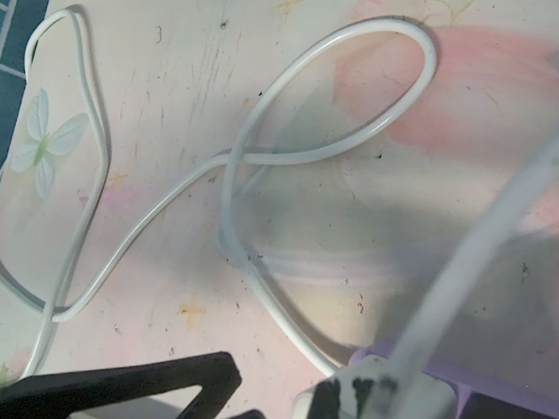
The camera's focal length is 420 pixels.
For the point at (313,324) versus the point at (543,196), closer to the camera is the point at (543,196).
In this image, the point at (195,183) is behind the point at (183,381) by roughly 15 centimeters.
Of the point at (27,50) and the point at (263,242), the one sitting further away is the point at (27,50).
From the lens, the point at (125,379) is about 17 centimeters away.
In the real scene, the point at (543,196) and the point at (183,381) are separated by 18 centimeters, point to point.
